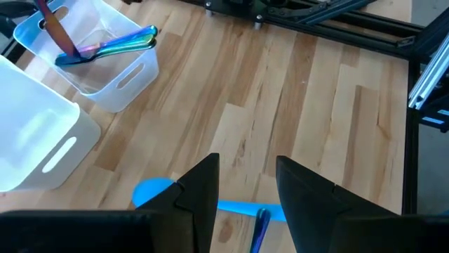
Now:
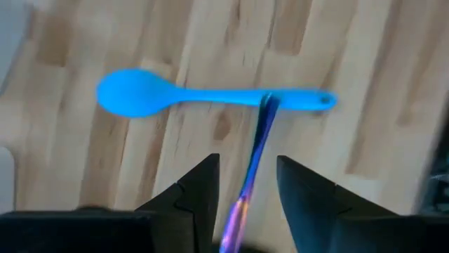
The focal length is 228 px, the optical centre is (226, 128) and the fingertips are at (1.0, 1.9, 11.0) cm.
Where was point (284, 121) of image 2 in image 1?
[275, 231]
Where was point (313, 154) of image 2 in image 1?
out of view
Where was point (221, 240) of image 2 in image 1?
out of view
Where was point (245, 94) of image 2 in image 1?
[245, 206]
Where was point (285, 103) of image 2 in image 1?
[275, 216]
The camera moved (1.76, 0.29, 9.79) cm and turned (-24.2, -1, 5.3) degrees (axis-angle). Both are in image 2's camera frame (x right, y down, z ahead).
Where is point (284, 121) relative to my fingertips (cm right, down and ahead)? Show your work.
In image 1: (275, 231)
Lens distortion: small
With the camera's turn undone = (275, 231) rotated by (24.2, 1, -5.3) degrees = (279, 124)
Disparity in x = 279 − 284 = -5 px, too small to triangulate
Depth by eye ≈ 26.9 cm
Right of the camera = (x − centre x) × depth / focal length = (284 − 226) × 26.9 / 228 = 6.8 cm
Down from the camera = (y − centre y) × depth / focal length = (121 − 128) × 26.9 / 228 = -0.8 cm
Offset = (right, down, depth) − fingertips = (6.8, -0.8, 26.9) − (1.0, 1.9, 11.0) = (5.8, -2.7, 15.9) cm
Between the fingers? no
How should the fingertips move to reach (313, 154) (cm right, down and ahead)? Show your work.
In image 1: out of view, so can't triangulate
Depth by eye ≈ 27.1 cm
Right of the camera ≈ 10.5 cm
Down from the camera ≈ 3.0 cm
Offset = (right, down, depth) − fingertips = (10.5, 3.0, 27.1) − (1.0, 1.9, 11.0) = (9.5, 1.1, 16.1) cm
Between the fingers? no
